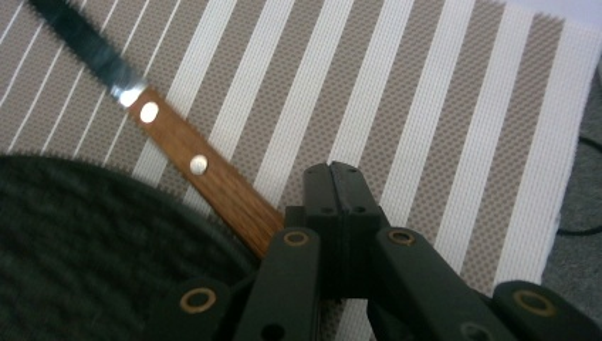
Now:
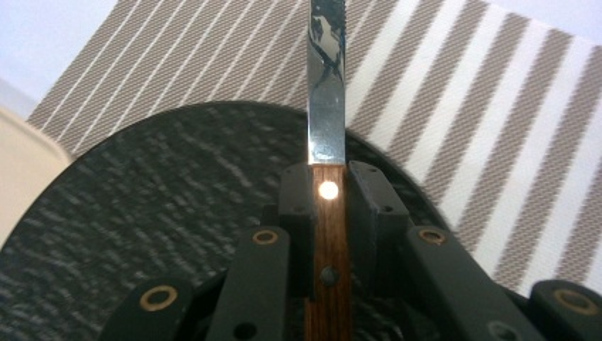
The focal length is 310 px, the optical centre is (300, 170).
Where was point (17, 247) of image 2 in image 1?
out of view
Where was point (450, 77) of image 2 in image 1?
[307, 69]
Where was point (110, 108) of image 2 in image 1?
out of view
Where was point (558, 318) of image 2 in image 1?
on the gripper
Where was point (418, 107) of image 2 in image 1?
[268, 118]
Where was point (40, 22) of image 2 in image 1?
out of view
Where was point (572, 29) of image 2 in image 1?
out of view
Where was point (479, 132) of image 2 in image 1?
[351, 141]
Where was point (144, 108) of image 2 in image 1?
out of view
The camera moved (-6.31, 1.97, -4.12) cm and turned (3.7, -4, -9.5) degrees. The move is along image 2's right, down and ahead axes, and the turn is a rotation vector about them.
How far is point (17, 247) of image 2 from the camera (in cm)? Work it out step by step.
Same point in image 1: out of view, so can't triangulate
Estimated depth ≈ 13.7 cm
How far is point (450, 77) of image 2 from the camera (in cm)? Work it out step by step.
Same point in image 1: (307, 69)
Lens distortion: small
Without the rotation = (307, 69) rotated by (-3.7, 4, 9.5) degrees = (343, 94)
Shift in x = 343 - 450 = -107 px
Pixels from centre = 343 - 300 = 43 px
Depth = (focal length * move right - pixels from centre * move ahead) / shift = (310 * (-6.31) - 43 * (-4.12)) / (-107) = (-1956.1 - (-177.16)) / (-107) = -1778.94 / (-107) = 16.6 cm
